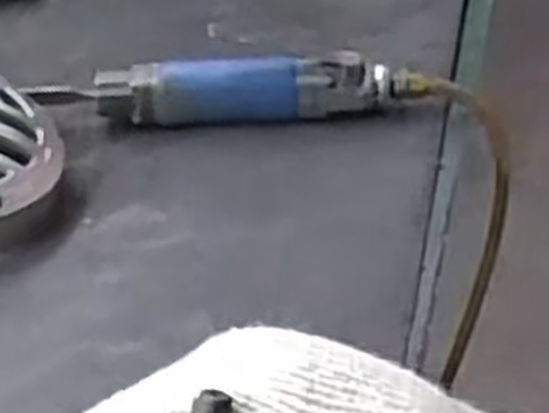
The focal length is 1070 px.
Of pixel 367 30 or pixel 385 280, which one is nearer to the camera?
pixel 385 280

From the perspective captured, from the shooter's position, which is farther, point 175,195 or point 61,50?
point 61,50

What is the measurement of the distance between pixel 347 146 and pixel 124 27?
179mm

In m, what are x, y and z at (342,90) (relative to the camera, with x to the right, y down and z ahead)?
(0.035, -0.060, 0.568)

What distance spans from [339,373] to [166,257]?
0.309 meters

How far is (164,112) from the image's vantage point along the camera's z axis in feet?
1.830

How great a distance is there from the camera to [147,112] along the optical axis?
55.8 cm

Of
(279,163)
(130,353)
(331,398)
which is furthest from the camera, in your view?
(279,163)

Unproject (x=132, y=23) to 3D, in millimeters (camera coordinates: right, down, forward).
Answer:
(-87, -112, 661)

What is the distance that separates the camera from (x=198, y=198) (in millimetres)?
518

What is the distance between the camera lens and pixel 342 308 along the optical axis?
1.579 ft

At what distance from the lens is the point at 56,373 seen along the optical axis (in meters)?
0.433

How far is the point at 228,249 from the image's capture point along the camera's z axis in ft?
1.644

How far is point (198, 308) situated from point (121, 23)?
9.94 inches

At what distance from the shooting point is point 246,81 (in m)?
0.561

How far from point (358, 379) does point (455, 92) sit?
0.410m

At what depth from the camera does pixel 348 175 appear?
1.791ft

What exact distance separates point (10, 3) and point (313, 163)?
0.829 ft

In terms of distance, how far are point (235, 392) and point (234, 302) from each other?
297 mm

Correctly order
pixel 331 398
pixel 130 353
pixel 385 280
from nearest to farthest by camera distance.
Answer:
pixel 331 398, pixel 130 353, pixel 385 280

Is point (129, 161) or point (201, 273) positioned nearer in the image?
point (201, 273)

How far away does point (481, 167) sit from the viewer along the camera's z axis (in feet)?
1.883

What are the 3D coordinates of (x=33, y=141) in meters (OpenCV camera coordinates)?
(-0.113, -0.031, 0.500)
